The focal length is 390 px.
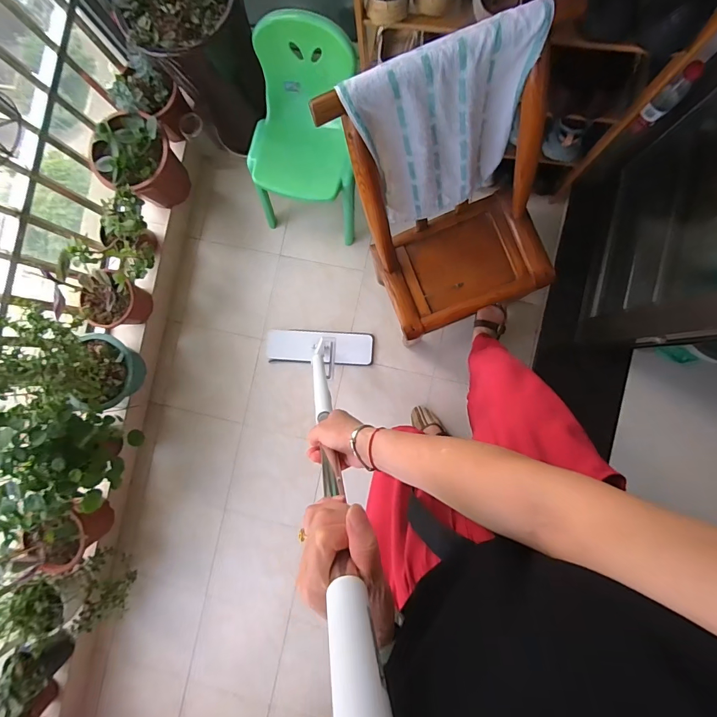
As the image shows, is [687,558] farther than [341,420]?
No

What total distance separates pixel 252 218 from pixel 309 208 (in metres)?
0.22

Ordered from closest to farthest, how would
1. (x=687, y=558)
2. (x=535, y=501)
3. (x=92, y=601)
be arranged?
(x=687, y=558), (x=535, y=501), (x=92, y=601)

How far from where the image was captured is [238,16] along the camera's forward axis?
0.92m

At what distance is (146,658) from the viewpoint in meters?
1.35

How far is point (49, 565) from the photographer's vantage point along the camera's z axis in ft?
3.62

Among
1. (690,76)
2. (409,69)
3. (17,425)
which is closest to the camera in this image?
(409,69)

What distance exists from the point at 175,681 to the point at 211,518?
0.56 m

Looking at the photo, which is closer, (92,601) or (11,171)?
(11,171)

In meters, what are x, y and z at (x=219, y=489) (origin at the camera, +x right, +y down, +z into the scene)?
(-0.481, 0.452, 1.355)

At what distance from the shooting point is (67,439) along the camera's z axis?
3.276 ft

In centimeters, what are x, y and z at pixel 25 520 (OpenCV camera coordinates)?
(-85.2, 41.4, 100.1)

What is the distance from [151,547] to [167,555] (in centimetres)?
6.2

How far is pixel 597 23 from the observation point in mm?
660

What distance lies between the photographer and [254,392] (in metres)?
1.34

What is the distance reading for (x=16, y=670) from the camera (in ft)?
3.67

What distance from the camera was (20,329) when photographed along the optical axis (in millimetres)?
906

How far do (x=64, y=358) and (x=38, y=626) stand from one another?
0.78 m

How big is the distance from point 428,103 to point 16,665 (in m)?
1.77

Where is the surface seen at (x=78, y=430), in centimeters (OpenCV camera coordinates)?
(-73.1, 18.9, 102.2)

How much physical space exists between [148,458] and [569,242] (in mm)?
1578

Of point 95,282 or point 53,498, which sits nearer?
point 53,498

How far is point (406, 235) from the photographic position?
96.6 centimetres
